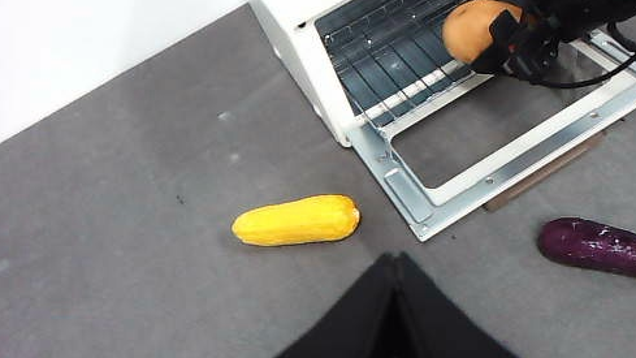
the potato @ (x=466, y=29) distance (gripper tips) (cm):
44.5
